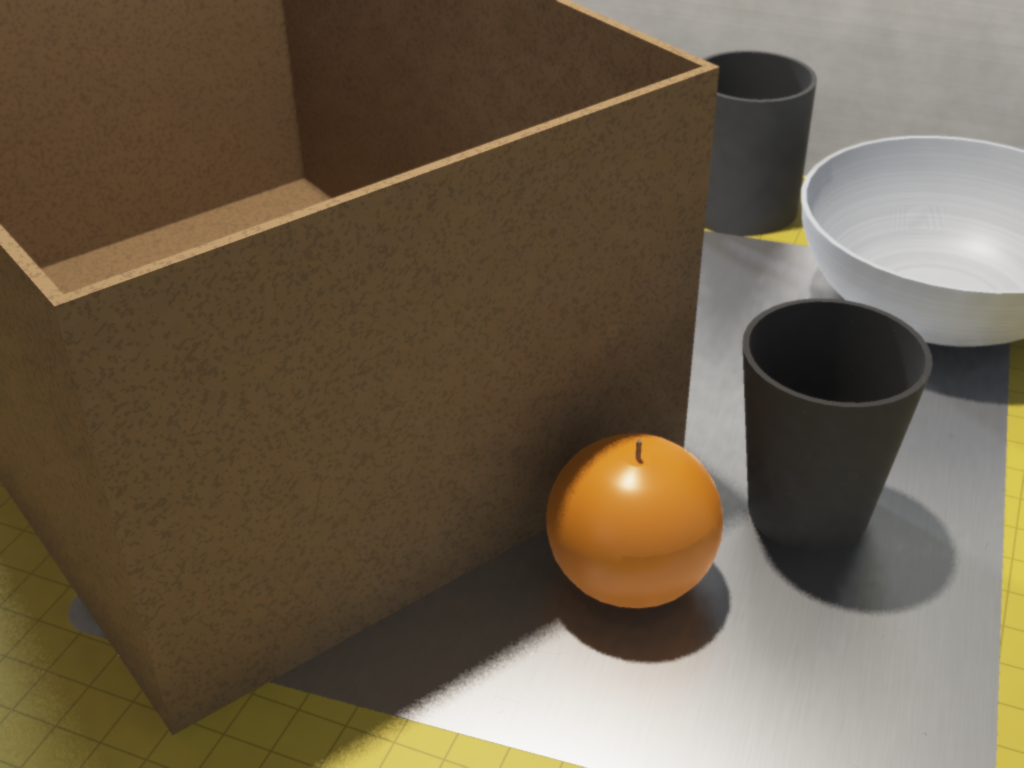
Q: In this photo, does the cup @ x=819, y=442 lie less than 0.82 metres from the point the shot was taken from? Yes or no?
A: Yes
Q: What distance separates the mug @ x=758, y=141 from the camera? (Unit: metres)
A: It's 0.824 metres away.
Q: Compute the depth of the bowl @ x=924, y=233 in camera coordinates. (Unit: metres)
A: Roughly 0.837 metres.
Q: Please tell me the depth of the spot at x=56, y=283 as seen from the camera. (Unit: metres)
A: That's 0.823 metres.
